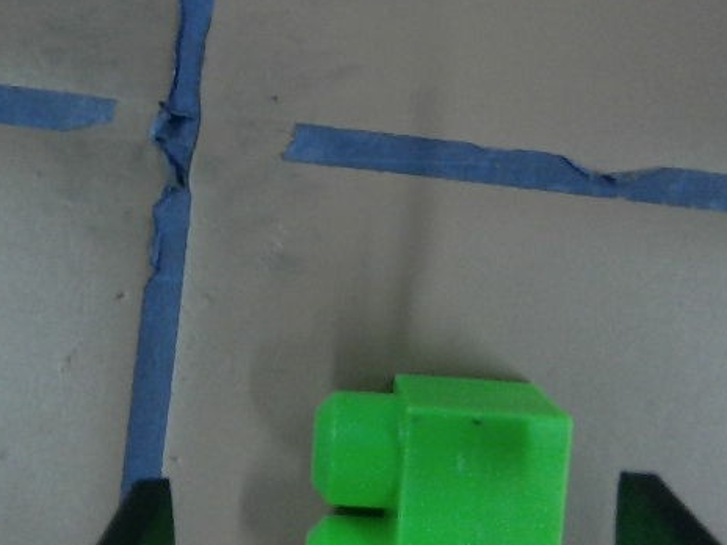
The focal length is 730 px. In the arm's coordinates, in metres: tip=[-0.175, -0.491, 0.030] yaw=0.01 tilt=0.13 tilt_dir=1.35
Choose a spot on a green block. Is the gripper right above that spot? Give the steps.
Green block: at (459, 497)
Where the gripper would land: (389, 488)
Error right in the picture ≈ 0.016 m
Error up in the picture ≈ -0.001 m
Picture right, in the arm's axes = (cos(yaw), sin(yaw)) = (cos(0.01), sin(0.01)) = (1.000, 0.010)
Picture up, in the arm's axes = (-sin(yaw), cos(yaw)) = (-0.010, 1.000)
Move = error right * picture right + error up * picture up = 0.016 * (1.000, 0.010) + (-0.001) * (-0.010, 1.000) = (0.016, -0.001) m
New position = tip + move = (-0.175, -0.491) + (0.016, -0.001) = (-0.159, -0.492) m
Length of the move = sqrt(0.016^2 + (-0.001)^2) = 0.016 m
Lined up (within 0.02 m)? 0.016 < 0.02, so yes
